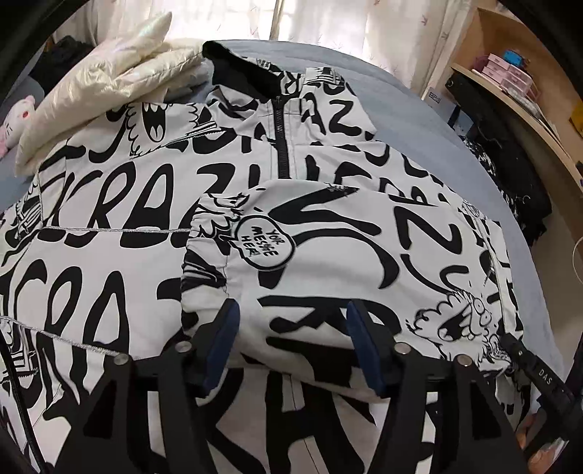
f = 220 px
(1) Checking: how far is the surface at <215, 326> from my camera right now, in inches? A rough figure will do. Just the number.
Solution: 4
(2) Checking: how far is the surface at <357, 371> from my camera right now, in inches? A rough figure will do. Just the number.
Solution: 5
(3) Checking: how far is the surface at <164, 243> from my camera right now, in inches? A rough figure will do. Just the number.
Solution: 6
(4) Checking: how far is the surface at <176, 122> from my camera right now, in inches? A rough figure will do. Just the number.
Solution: 8
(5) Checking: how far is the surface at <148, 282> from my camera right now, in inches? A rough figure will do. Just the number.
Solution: 5
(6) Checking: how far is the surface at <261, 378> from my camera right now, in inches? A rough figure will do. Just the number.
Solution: 5
